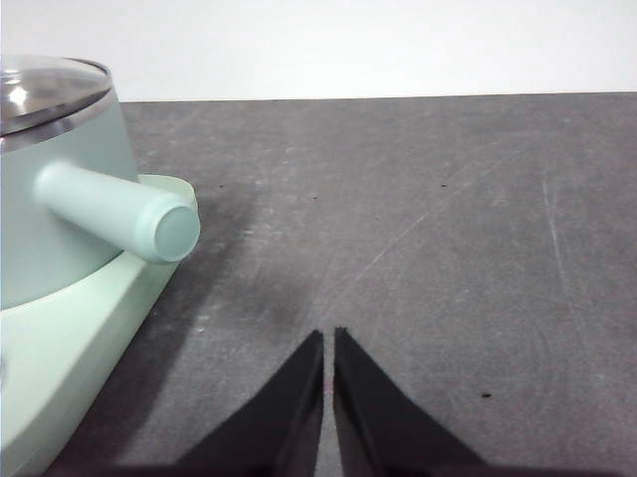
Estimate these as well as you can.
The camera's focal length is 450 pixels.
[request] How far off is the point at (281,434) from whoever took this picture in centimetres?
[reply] 7.4 cm
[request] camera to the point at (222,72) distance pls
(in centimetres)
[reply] 70.1 cm
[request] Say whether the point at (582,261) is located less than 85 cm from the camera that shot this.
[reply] yes
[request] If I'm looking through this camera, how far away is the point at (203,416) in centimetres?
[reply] 24.0 cm
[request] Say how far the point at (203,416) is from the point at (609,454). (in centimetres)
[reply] 20.3 cm
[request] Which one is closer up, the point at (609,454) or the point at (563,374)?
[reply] the point at (609,454)
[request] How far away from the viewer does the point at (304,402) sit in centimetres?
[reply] 8.5 cm
